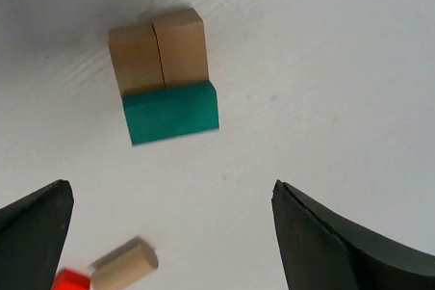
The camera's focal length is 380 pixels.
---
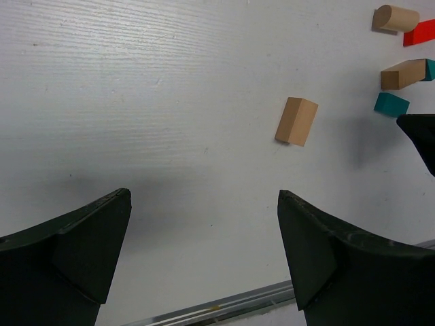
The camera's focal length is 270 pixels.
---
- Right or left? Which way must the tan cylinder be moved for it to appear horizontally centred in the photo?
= left
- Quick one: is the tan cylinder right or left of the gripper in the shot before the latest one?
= left
